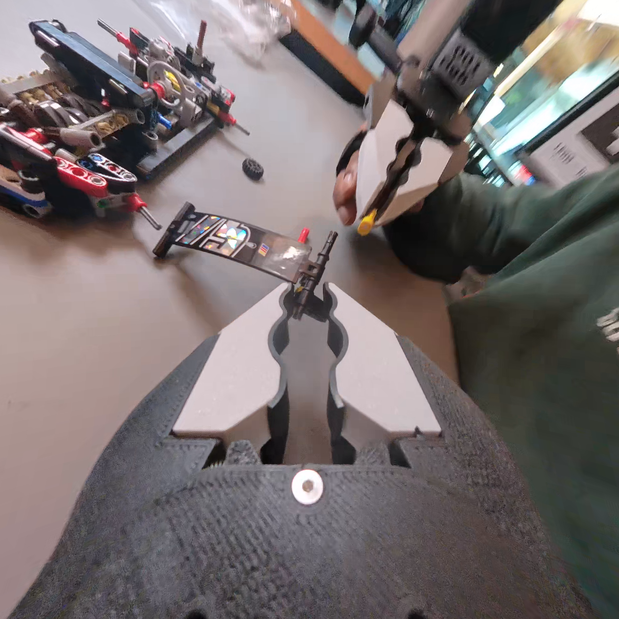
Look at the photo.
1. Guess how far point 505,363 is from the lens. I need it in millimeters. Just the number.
267
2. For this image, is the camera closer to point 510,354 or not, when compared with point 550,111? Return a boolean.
true
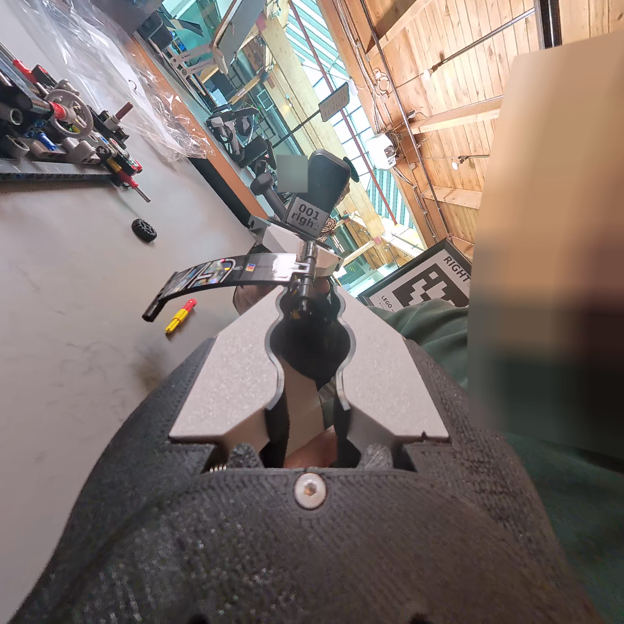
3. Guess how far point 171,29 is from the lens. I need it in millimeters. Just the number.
2995
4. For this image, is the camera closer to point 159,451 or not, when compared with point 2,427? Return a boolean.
true
